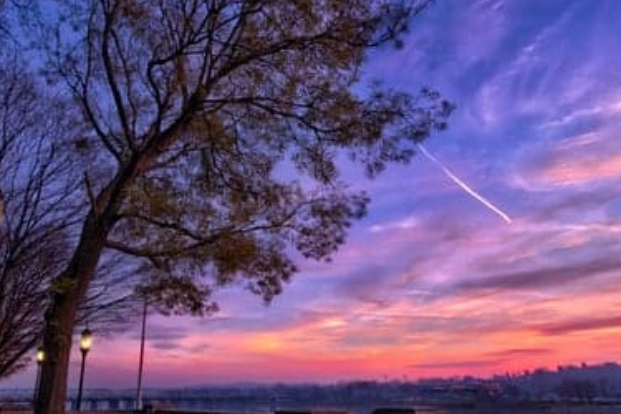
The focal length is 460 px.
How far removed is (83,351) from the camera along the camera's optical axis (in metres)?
17.6

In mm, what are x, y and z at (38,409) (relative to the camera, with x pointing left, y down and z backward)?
(5966, 4452, -9090)

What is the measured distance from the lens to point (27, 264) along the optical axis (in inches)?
663

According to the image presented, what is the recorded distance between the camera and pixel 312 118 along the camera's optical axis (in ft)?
39.7

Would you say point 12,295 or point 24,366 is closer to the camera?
point 12,295

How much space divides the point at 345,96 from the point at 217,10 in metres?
3.71

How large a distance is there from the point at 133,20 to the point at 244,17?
9.51 feet

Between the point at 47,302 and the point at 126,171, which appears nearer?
the point at 126,171

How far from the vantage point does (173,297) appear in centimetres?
1186

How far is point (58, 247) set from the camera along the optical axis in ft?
58.0

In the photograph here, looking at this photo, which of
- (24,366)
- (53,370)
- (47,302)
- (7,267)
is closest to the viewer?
(53,370)

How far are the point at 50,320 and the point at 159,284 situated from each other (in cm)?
294

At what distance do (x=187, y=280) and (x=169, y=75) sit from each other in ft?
17.7

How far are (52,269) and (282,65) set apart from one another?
531 inches

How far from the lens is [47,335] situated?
9543 millimetres

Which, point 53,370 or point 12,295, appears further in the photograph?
point 12,295

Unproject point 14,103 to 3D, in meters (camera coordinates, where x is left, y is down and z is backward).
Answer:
(10.23, -3.60, -14.59)

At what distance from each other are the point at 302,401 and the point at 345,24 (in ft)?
208

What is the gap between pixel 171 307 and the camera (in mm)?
11995

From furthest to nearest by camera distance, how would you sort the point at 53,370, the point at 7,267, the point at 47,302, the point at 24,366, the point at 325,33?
1. the point at 24,366
2. the point at 47,302
3. the point at 7,267
4. the point at 325,33
5. the point at 53,370

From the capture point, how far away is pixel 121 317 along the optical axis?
67.9ft

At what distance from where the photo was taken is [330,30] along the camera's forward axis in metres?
11.2

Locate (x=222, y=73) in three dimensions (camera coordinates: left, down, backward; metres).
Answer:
(2.22, -3.27, -11.26)
